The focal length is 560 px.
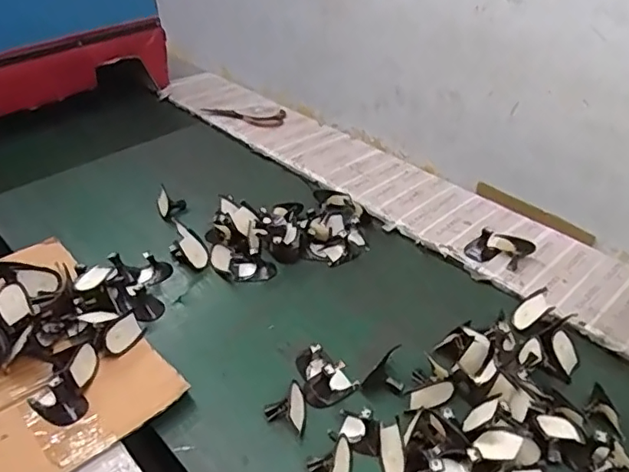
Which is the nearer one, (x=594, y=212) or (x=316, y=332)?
(x=316, y=332)

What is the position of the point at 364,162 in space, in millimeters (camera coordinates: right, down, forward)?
(108, -161, 1220)

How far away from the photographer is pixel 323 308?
891mm

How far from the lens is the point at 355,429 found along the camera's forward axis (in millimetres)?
698

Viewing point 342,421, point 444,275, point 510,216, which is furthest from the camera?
point 510,216

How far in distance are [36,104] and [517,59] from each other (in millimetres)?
1371

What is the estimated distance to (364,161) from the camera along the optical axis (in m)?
1.219

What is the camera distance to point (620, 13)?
1.503m

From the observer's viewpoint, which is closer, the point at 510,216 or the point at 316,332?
the point at 316,332

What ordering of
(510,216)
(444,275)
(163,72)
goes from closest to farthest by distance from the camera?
(444,275), (510,216), (163,72)

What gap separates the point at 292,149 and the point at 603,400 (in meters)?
0.801

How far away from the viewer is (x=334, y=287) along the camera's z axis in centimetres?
93.3

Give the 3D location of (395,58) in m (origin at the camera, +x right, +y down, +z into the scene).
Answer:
(0.289, -0.630, 1.995)

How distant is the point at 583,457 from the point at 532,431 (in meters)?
0.063

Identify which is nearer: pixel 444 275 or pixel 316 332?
pixel 316 332

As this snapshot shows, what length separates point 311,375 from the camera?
77.7cm

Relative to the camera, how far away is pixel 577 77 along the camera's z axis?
1.628m

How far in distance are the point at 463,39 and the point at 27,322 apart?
1.541 metres

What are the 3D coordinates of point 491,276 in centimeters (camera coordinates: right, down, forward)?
(29.1, 6.7, 92.4)

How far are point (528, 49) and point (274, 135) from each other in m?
0.890

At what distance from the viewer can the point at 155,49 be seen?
1447mm

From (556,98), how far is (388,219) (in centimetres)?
95.0

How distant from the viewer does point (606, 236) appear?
5.499 feet
